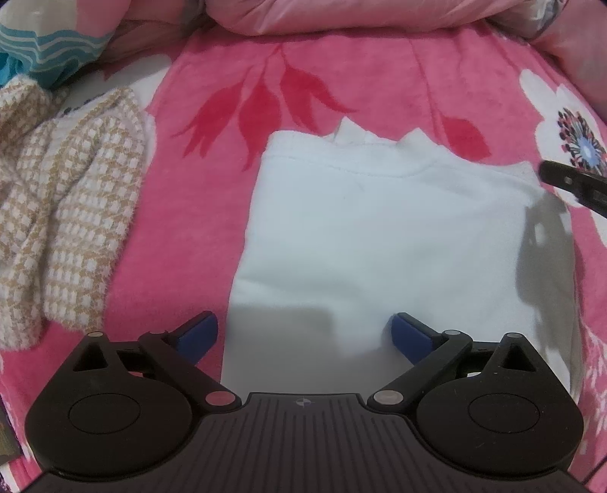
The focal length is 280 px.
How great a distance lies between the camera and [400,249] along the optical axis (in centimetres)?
16.7

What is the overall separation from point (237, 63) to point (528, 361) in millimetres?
304

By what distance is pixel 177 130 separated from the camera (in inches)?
8.16

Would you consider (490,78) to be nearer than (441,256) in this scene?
No

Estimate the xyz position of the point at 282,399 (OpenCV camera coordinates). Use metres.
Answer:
(-0.006, 0.037, 0.063)

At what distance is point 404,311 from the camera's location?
160 mm

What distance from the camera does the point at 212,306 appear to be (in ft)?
0.562

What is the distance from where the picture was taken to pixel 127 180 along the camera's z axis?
0.186m

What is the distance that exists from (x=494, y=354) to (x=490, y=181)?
155 mm

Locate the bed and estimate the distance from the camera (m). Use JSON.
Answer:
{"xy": [171, 266], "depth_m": 0.178}

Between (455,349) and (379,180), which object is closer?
(455,349)

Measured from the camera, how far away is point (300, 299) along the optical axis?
164 mm

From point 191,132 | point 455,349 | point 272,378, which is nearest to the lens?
point 455,349

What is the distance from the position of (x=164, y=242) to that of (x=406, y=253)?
0.163 m

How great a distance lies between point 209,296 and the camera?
0.568ft

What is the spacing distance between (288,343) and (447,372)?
10.3 centimetres

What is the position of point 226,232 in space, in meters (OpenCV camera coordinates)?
(-0.053, -0.013, 0.185)

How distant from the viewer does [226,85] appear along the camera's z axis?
0.716ft
